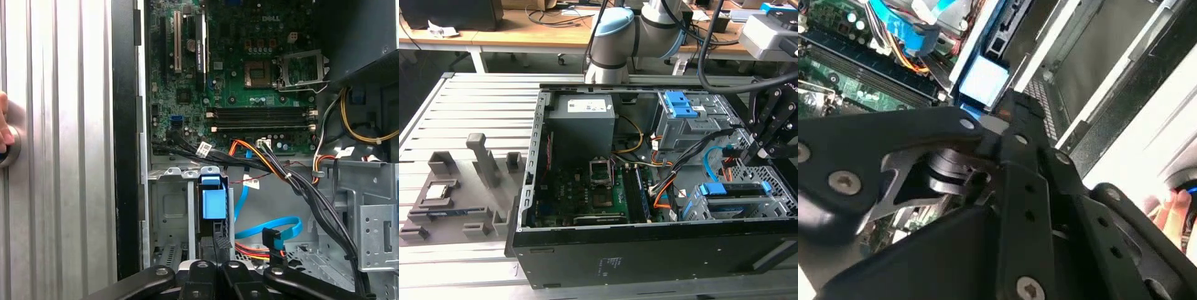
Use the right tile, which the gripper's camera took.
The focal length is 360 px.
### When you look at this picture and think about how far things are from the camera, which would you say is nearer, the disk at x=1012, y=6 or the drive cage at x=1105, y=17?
disk

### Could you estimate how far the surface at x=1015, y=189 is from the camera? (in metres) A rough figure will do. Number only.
0.09

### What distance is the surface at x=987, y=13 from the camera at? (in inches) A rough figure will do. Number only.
8

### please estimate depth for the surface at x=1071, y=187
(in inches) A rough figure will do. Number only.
4

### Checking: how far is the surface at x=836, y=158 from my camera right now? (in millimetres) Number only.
76

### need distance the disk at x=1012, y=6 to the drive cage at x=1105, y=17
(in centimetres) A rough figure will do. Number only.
14

